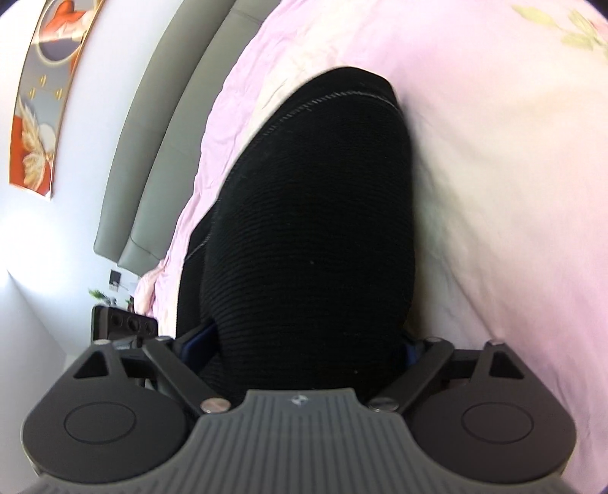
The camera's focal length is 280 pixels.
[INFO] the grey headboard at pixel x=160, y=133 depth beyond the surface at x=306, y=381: 101.4 cm.
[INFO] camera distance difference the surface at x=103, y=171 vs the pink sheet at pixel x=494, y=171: 114.6 cm.
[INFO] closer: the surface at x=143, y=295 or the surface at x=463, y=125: The surface at x=463, y=125.
